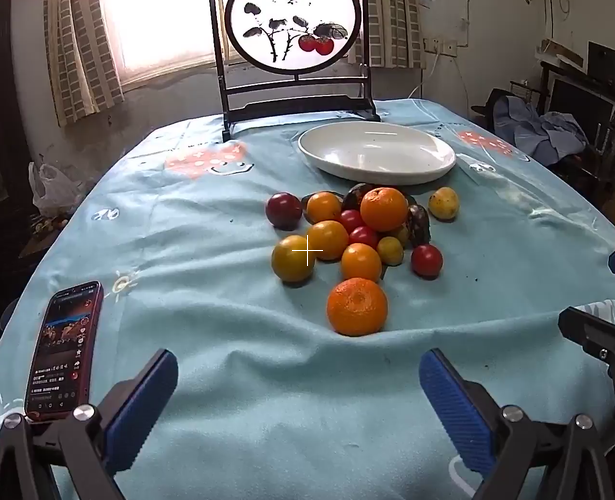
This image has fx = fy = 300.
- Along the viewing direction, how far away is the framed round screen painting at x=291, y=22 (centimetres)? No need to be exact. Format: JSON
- {"estimate_cm": 52}
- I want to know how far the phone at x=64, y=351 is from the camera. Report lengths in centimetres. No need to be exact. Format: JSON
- {"estimate_cm": 19}
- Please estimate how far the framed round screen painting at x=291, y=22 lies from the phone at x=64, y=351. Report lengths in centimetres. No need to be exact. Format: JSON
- {"estimate_cm": 71}
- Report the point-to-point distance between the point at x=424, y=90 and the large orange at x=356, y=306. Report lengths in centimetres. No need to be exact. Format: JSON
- {"estimate_cm": 140}
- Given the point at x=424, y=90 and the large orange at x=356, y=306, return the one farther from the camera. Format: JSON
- {"estimate": "point at x=424, y=90"}
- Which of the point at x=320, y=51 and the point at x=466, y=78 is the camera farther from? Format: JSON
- {"estimate": "point at x=466, y=78"}
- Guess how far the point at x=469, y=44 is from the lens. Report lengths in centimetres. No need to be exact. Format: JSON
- {"estimate_cm": 108}
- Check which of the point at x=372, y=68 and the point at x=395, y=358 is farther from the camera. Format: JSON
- {"estimate": "point at x=372, y=68"}
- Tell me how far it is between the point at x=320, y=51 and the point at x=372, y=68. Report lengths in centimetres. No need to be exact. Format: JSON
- {"estimate_cm": 73}
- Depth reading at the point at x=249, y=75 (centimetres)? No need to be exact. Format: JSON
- {"estimate_cm": 111}
